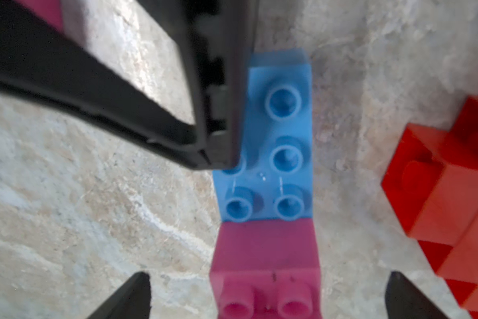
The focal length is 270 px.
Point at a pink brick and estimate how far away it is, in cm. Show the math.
Pixel: (266, 271)
Edges: (210, 273), (319, 269)
Size in pixels = sqrt((319 - 210)^2 + (273 - 269)^2) = 109 px
Real size ≈ 3.2 cm
Distance from the camera = focal length * real size / size in pixels = 270 * 3.2 / 109 = 7.9 cm
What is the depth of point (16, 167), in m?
0.134
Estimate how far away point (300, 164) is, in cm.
7.9
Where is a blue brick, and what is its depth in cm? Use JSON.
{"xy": [266, 188], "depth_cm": 8.6}
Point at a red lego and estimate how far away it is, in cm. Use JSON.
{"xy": [439, 183], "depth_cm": 9.1}
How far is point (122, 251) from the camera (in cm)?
15.8
